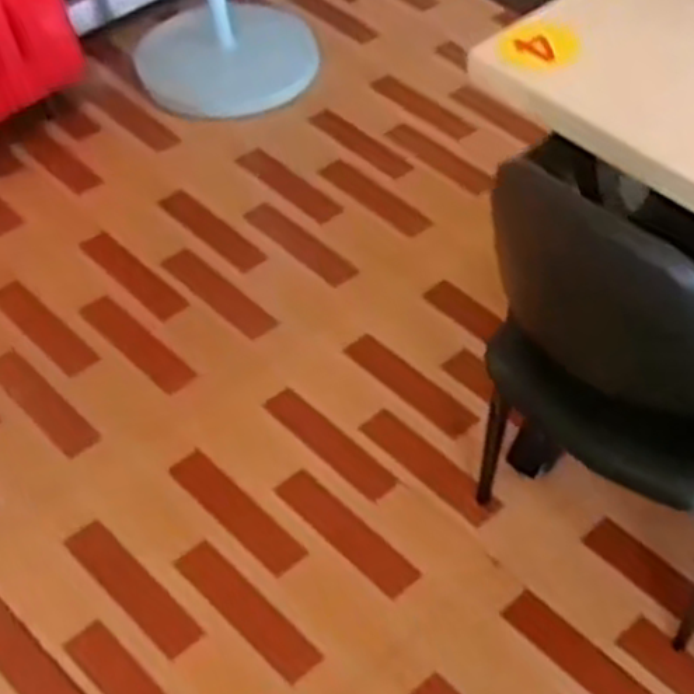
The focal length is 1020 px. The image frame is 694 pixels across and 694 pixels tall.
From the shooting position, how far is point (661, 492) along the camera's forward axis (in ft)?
4.396

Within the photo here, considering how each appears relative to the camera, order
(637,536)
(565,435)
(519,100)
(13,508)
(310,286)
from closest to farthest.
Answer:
(519,100), (565,435), (637,536), (13,508), (310,286)

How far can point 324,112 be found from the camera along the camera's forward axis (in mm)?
2588

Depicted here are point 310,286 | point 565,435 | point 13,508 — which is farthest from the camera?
point 310,286

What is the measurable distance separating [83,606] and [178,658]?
192 mm

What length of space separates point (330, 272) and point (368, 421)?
444mm

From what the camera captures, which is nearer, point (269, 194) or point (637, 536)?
point (637, 536)

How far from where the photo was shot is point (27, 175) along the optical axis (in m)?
2.527

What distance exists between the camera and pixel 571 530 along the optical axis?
1.711 meters

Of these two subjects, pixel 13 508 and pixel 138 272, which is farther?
pixel 138 272

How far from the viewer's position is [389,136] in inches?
98.44

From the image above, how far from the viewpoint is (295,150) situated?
99.85 inches

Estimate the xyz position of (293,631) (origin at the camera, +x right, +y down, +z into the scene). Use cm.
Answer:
(-8.6, 46.1, 162.7)

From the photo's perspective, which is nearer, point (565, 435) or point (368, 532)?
point (565, 435)

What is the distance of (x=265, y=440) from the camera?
1920 millimetres

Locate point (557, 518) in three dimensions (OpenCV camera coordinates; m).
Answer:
(0.368, 0.299, 1.732)

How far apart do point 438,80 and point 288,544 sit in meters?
1.368

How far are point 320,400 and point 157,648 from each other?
1.892 ft

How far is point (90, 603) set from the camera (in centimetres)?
170.5

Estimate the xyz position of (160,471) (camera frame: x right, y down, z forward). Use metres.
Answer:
(-0.329, 0.230, 1.878)

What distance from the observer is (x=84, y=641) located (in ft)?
5.443

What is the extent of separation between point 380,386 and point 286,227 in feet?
1.745

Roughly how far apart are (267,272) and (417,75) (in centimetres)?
73.4
